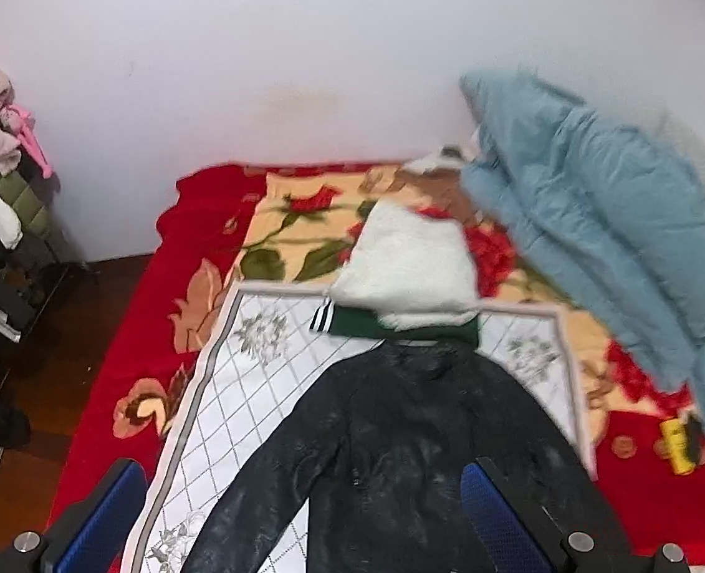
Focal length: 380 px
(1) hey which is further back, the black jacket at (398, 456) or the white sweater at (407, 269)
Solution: the white sweater
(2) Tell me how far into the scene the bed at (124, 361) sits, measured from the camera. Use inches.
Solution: approximately 29.2 in
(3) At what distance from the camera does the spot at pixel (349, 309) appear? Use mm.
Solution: approximately 803 mm
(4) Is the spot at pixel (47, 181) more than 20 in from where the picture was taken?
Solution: yes
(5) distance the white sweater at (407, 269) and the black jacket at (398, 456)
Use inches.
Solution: approximately 13.7 in
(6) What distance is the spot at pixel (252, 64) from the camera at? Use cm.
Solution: approximately 108.1 cm
